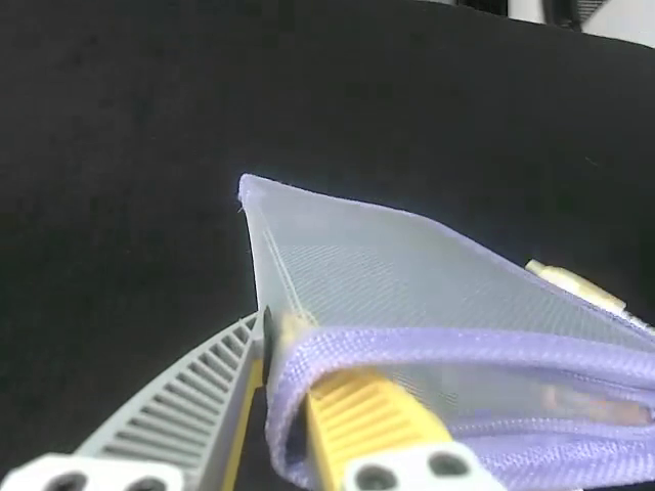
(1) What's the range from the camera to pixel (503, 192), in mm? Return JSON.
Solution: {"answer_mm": 382}
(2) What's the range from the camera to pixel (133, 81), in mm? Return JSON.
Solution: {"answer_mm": 367}
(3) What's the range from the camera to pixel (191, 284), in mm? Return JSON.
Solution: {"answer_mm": 316}
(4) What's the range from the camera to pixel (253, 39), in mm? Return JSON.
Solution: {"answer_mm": 400}
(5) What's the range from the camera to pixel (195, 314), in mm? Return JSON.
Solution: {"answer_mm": 309}
